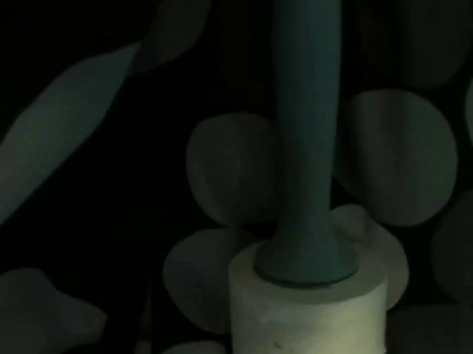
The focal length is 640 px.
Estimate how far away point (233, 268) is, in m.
0.26
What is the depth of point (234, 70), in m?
0.24
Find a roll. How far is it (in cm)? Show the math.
Location: (308, 330)
Endpoints: (233, 344), (383, 344)
Size in pixels = 383 - 233 = 150 px
True size ≈ 5.9 cm
Distance from the camera = focal length · true size / size in pixels = 640 · 5.9 / 150 = 25.2 cm
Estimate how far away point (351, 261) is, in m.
0.25
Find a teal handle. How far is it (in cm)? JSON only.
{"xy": [304, 259], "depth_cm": 24.4}
